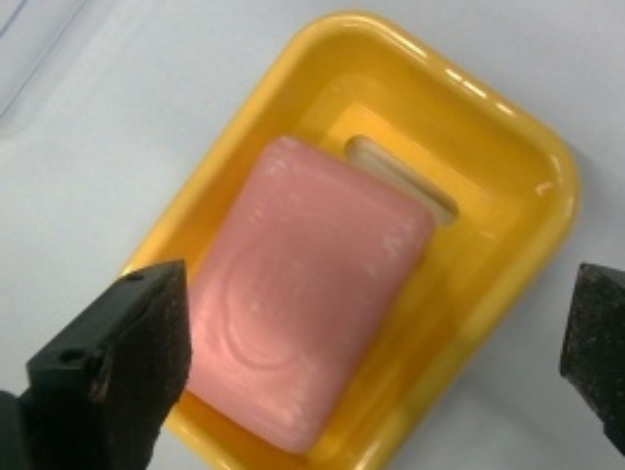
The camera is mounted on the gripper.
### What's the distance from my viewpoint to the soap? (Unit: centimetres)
13.7

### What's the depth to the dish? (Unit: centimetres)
15.6

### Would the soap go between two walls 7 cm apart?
Yep

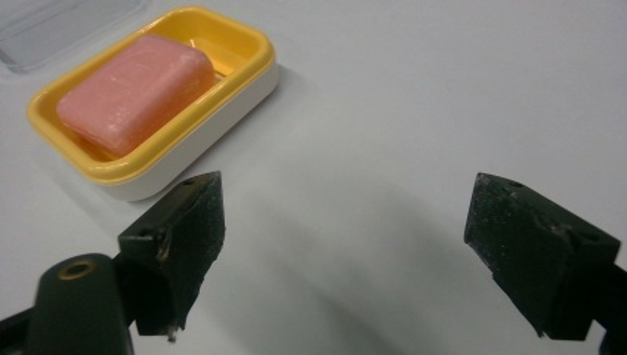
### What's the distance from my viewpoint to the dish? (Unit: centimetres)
15.1

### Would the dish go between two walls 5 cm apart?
Nope

